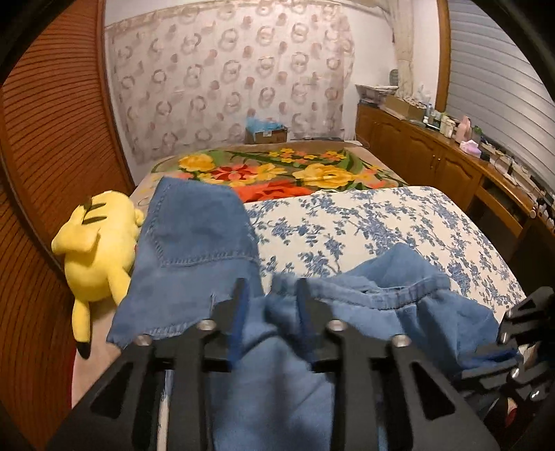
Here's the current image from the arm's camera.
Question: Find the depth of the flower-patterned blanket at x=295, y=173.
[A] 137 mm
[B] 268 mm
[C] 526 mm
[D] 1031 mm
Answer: D

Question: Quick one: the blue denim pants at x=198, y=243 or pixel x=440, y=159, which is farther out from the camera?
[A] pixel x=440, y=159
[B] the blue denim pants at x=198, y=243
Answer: A

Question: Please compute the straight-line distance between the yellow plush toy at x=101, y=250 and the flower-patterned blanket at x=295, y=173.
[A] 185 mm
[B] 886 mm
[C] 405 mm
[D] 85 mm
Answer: B

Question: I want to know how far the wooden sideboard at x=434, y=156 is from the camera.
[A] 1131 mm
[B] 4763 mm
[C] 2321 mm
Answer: A

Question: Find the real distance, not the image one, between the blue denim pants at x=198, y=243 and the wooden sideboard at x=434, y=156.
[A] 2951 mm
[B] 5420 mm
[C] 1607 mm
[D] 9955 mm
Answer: C

